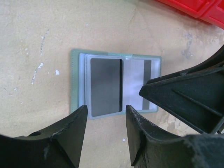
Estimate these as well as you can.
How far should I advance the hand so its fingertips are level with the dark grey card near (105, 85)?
About 5.9 centimeters along the axis.
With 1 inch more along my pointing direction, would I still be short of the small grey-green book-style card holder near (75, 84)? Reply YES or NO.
YES.
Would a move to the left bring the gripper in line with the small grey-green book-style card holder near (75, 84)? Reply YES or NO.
YES.
